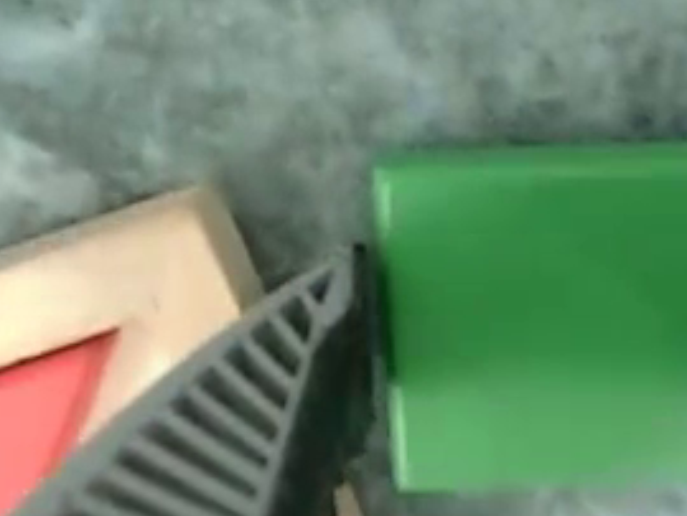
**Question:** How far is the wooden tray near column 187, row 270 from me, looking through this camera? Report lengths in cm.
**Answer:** 11.5

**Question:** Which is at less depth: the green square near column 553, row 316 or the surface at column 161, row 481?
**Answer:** surface at column 161, row 481

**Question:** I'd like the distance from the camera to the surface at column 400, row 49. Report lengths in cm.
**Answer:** 11.4

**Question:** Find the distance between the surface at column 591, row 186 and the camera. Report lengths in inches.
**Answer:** 4.3

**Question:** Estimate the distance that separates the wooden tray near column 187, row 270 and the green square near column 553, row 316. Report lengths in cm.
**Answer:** 3.6

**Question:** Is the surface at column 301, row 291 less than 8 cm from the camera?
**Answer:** no

